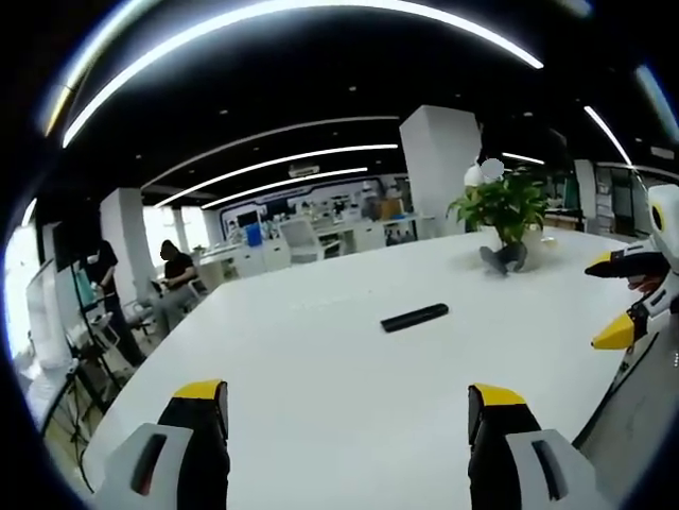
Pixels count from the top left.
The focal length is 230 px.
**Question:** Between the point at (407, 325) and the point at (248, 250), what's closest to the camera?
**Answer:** The closer one is the point at (407, 325).

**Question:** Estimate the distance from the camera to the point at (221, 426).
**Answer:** Estimated at 6.5 centimetres.

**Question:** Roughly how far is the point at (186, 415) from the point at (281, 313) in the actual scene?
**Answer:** ~56.5 centimetres

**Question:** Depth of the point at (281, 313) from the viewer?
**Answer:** Maybe 60.4 centimetres.

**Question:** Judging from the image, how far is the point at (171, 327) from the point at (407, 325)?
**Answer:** The distance is about 233.4 centimetres.

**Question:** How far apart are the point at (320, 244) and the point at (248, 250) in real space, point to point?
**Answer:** Around 95.5 centimetres, point to point.

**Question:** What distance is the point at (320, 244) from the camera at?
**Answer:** The point at (320, 244) sits about 226.8 centimetres away.

